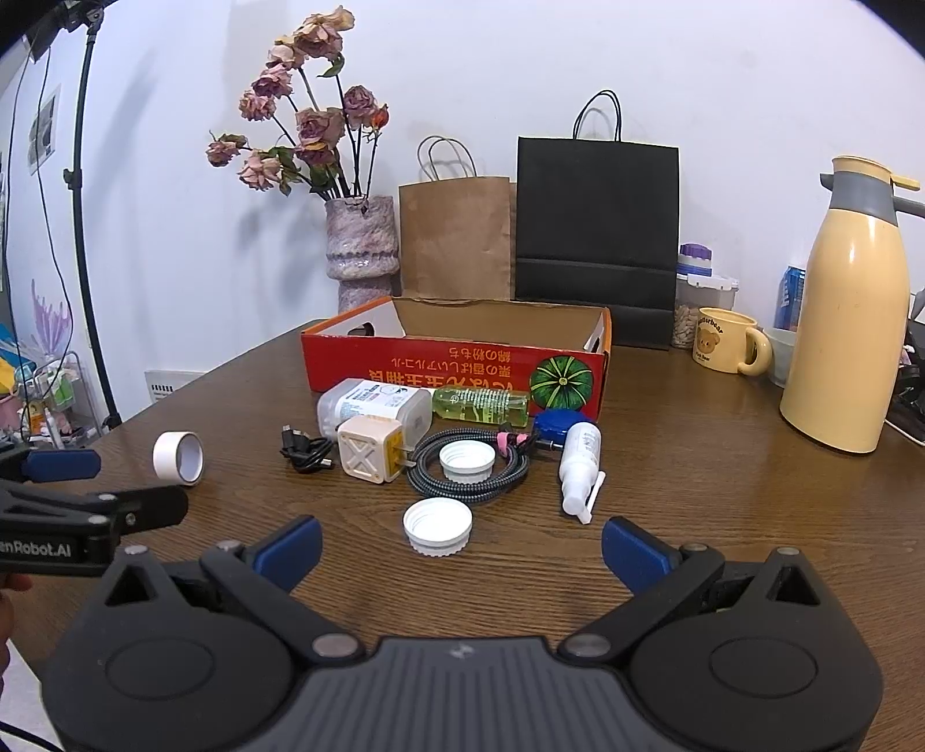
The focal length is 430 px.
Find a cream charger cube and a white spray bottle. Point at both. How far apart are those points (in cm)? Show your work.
Cream charger cube: at (370, 459), depth: about 30.8 cm
White spray bottle: at (580, 466), depth: about 28.8 cm
Difference in the image plane: about 14.8 cm
Depth difference = 30.8 - 28.8 = 2.0 cm
Straight-line distance = sqrt(difference in the image plane^2 + depth difference^2) = sqrt(14.8^2 + 2.0^2) = 14.9 cm
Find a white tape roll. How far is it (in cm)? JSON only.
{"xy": [178, 457], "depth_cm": 29.2}
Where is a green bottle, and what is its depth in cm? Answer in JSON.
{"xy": [481, 402], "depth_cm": 38.9}
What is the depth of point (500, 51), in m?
0.57
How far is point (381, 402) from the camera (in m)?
0.35
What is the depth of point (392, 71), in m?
0.63
